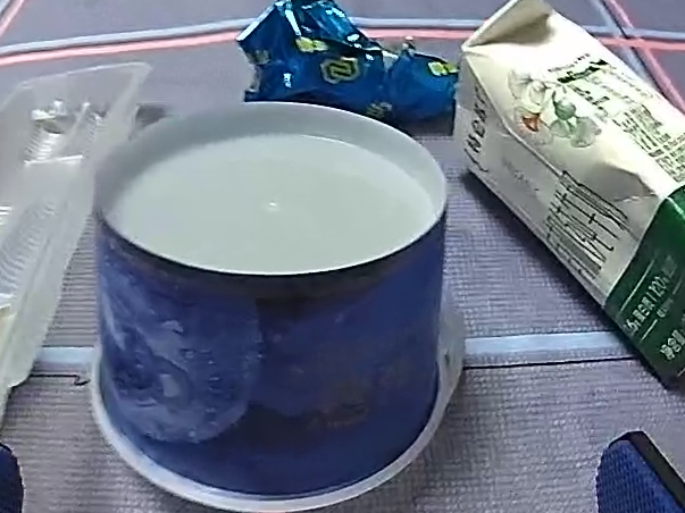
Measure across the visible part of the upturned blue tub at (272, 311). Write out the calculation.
Physical span ≈ 8.5 cm
Edges: (276, 102), (276, 509)
Apparent span = 509 - 102 = 407 px
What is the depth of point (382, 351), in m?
0.124
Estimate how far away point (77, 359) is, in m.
0.182
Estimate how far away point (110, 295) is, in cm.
12.5
